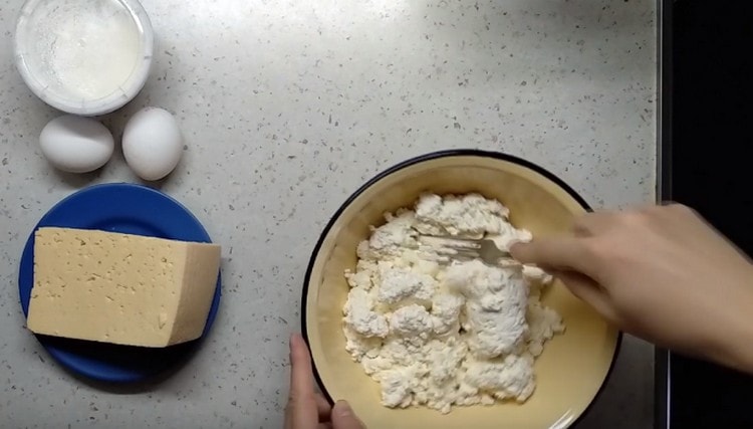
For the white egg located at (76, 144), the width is 1.7 inches.
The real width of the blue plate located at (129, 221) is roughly 6.2 inches.
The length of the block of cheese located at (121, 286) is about 5.3 inches.
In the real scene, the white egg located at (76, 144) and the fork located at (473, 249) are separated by 12.4 inches, point to point.
